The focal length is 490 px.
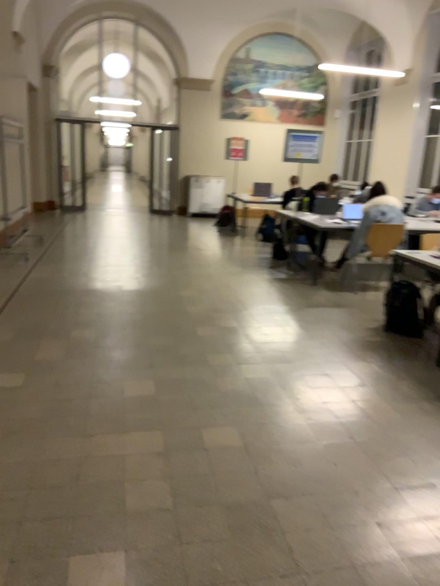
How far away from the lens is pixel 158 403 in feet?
9.28

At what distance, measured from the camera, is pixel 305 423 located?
2.71m

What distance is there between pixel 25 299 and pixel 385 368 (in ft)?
10.4

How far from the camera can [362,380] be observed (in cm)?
331

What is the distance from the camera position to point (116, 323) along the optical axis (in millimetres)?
4062

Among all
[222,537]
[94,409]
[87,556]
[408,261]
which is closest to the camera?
[87,556]

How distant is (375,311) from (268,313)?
1.12 metres

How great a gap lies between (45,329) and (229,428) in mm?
1909

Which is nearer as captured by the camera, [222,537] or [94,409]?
[222,537]

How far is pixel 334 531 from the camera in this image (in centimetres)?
193

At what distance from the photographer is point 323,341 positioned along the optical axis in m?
3.98

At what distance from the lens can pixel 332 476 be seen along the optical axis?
2.27 m

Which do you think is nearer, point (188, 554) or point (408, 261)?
point (188, 554)

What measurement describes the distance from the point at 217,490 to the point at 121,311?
8.12ft

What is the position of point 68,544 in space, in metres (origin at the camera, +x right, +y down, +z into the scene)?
(-0.54, 0.93, 1.77)

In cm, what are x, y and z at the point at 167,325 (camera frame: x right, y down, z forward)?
(-43, 32, 409)

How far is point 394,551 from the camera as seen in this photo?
185 cm

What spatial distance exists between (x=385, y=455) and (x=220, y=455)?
2.73 ft

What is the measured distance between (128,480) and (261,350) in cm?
177

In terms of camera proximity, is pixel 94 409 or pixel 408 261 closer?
pixel 94 409

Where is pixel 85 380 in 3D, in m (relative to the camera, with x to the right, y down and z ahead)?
(-0.83, 0.58, 3.05)

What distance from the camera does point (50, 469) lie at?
7.18 feet

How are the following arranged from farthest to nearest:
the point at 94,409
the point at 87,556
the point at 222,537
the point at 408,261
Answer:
the point at 408,261, the point at 94,409, the point at 222,537, the point at 87,556
